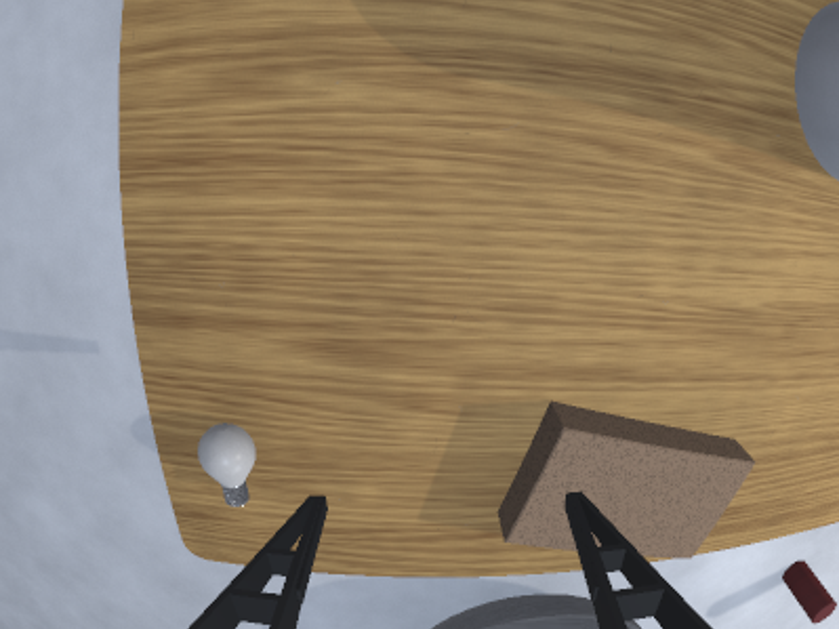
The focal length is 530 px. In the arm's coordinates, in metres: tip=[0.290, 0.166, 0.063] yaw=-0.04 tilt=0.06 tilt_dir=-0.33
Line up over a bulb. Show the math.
Bulb: pixel (228, 459)
Where the gripper would land: (431, 357)
Error right in the image: about -0.086 m
Error up in the image: about -0.033 m
Image right, in the arm's axes = (cos(yaw), sin(yaw)) = (cos(-0.04), sin(-0.04)) = (0.999, -0.040)
Image up, in the arm's axes = (-sin(yaw), cos(yaw)) = (0.040, 0.999)
Move = error right * image right + error up * image up = -0.086 * (0.999, -0.040) + (-0.033) * (0.040, 0.999) = (-0.087, -0.030) m
Target = tip + move = (0.290, 0.166) + (-0.087, -0.030) = (0.203, 0.136) m
Distance to move = sqrt((-0.087)^2 + (-0.030)^2) = 0.092 m
Already lined up (within 0.02 m)? 0.092 >= 0.02, so no
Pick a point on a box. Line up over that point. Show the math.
Box: pixel (625, 480)
Where the gripper would land: (431, 357)
Error right in the image: about 0.083 m
Error up in the image: about -0.055 m
Image right, in the arm's axes = (cos(yaw), sin(yaw)) = (cos(-0.04), sin(-0.04)) = (0.999, -0.040)
Image up, in the arm's axes = (-sin(yaw), cos(yaw)) = (0.040, 0.999)
Move = error right * image right + error up * image up = 0.083 * (0.999, -0.040) + (-0.055) * (0.040, 0.999) = (0.081, -0.058) m
Target = tip + move = (0.290, 0.166) + (0.081, -0.058) = (0.371, 0.108) m
Distance to move = sqrt(0.081^2 + (-0.058)^2) = 0.100 m
Already lined up (within 0.02 m)? 0.100 >= 0.02, so no
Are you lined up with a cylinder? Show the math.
Cylinder: pixel (808, 592)
Where the gripper would land: (431, 357)
Error right in the image: about 0.255 m
Error up in the image: about -0.191 m
Image right, in the arm's axes = (cos(yaw), sin(yaw)) = (cos(-0.04), sin(-0.04)) = (0.999, -0.040)
Image up, in the arm's axes = (-sin(yaw), cos(yaw)) = (0.040, 0.999)
Move = error right * image right + error up * image up = 0.255 * (0.999, -0.040) + (-0.191) * (0.040, 0.999) = (0.247, -0.201) m
Target = tip + move = (0.290, 0.166) + (0.247, -0.201) = (0.537, -0.035) m
Distance to move = sqrt(0.247^2 + (-0.201)^2) = 0.318 m
Lined up (within 0.02 m)? 0.318 >= 0.02, so no
